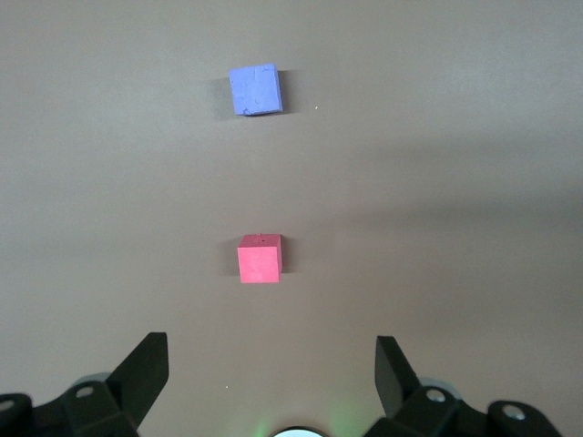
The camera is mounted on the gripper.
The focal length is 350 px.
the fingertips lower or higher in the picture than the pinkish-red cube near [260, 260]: lower
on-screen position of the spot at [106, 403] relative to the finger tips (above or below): below
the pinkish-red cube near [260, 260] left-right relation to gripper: left
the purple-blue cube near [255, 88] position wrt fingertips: left by 1.6 in, up by 8.3 in and forward by 12.6 in
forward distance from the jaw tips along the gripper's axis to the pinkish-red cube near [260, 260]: 14.6 in
